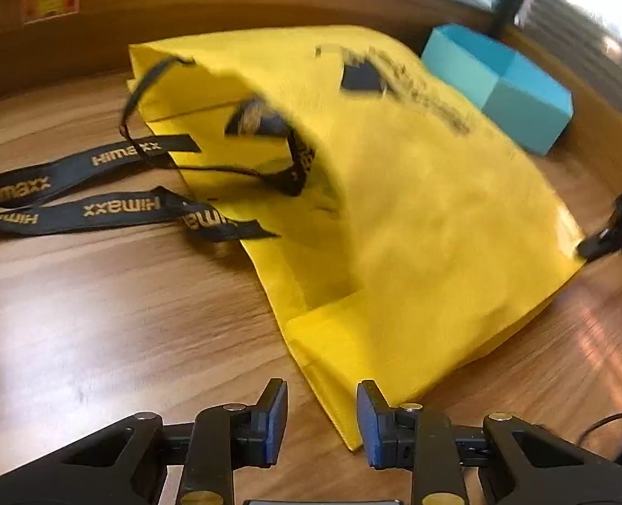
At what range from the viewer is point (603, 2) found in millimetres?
503

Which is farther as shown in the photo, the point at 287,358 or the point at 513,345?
the point at 513,345

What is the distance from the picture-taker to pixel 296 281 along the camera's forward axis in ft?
0.86

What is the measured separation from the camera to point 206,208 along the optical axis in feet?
0.91

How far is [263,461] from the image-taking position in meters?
0.09

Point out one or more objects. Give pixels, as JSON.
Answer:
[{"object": "table", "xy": [39, 313]}, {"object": "bag", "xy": [400, 215]}]

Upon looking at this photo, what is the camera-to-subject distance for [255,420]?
9.6cm

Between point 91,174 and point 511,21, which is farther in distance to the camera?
point 511,21

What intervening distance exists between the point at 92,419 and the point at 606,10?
92.2cm

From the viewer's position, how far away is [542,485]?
0.06m

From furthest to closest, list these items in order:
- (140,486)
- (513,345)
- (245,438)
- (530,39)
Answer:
(530,39)
(513,345)
(245,438)
(140,486)

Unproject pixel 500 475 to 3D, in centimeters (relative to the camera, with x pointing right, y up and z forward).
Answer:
(4.1, -4.7, 7.0)

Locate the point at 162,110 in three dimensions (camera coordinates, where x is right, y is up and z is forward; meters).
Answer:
(-0.136, 0.133, 0.343)

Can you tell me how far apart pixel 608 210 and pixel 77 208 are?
2.411 ft

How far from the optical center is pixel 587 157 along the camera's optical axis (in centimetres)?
61.9

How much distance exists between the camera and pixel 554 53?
24.79 inches

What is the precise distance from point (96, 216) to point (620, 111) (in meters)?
0.81

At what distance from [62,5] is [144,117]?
0.17 metres
